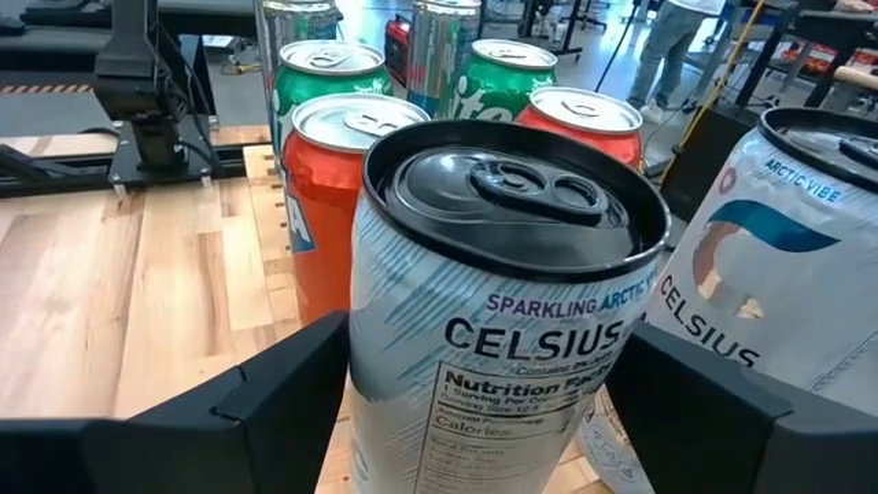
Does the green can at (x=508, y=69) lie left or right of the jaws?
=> right
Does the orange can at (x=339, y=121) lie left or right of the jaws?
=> left
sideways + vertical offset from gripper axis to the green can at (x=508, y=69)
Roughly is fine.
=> right: 3 centimetres, up: 6 centimetres
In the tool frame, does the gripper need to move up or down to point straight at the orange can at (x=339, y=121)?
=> up
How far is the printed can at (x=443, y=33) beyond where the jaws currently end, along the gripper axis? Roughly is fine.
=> 28 centimetres
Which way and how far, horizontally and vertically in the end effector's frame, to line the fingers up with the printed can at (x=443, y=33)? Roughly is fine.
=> left: 1 centimetre, up: 9 centimetres
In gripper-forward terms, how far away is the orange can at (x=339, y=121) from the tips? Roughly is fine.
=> 8 centimetres
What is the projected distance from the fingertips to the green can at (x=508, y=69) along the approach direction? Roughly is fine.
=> 19 centimetres
